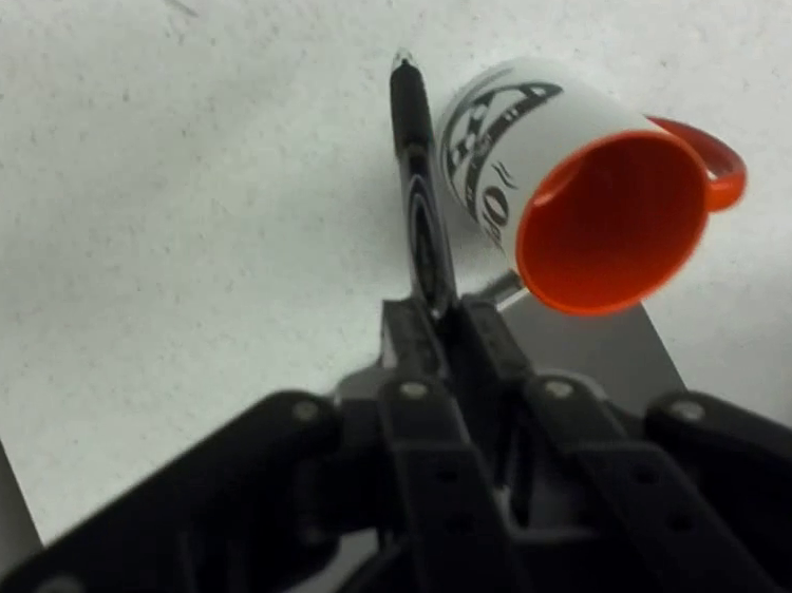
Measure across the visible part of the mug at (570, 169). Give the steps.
True size ~ 12.5 cm
Endpoints: (468, 83), (682, 264)
Size in pixels = sqrt((682 - 468)**2 + (264 - 83)**2) = 280 px
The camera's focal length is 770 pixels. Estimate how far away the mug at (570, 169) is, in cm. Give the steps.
Distance from the camera = focal length * true size / size in pixels = 770 * 12.5 / 280 = 34.4 cm
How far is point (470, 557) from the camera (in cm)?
8.3
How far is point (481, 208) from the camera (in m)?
0.341
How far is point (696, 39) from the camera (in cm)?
38.5
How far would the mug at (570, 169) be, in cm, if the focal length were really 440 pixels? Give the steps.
Distance from the camera = focal length * true size / size in pixels = 440 * 12.5 / 280 = 19.6 cm
